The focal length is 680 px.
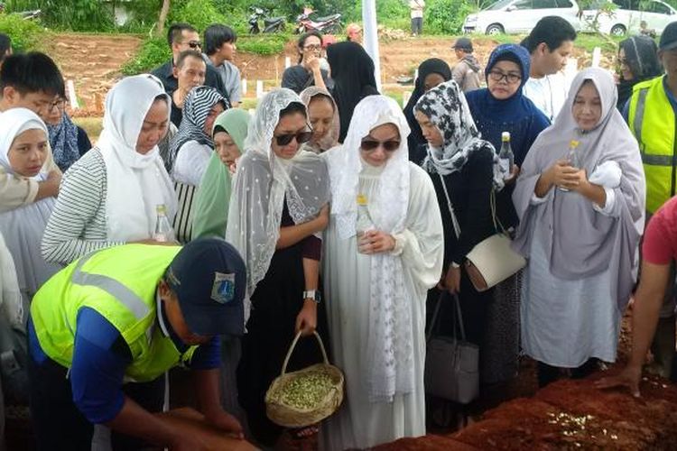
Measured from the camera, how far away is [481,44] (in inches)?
796

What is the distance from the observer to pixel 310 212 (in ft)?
9.51

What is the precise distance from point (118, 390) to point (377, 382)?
1321 millimetres

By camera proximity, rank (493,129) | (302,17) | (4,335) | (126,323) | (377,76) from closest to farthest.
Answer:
(126,323), (4,335), (493,129), (377,76), (302,17)

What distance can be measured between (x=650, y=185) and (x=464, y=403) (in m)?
1.48

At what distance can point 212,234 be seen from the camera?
290 cm

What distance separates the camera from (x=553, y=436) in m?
2.21

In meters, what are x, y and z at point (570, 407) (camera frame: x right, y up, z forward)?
(0.81, -0.64, 2.37)

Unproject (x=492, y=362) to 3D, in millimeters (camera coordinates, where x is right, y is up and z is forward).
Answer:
(787, -699, 3455)

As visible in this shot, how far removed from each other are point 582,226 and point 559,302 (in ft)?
1.37

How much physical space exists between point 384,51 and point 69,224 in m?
18.6

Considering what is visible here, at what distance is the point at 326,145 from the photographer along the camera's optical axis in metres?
3.63

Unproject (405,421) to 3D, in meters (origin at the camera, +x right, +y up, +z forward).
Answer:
(0.31, -0.89, 3.07)

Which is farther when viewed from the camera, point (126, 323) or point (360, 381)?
point (360, 381)

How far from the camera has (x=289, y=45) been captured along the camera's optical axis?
1981 cm

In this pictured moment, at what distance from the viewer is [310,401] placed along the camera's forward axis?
2.65 m

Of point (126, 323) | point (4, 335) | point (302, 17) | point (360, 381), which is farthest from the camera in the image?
point (302, 17)

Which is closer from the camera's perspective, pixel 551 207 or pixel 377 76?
pixel 551 207

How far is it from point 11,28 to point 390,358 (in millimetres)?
16763

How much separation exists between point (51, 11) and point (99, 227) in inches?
747

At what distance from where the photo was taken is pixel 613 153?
124 inches

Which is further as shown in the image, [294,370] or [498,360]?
[498,360]

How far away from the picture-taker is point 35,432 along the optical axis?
2.24 m
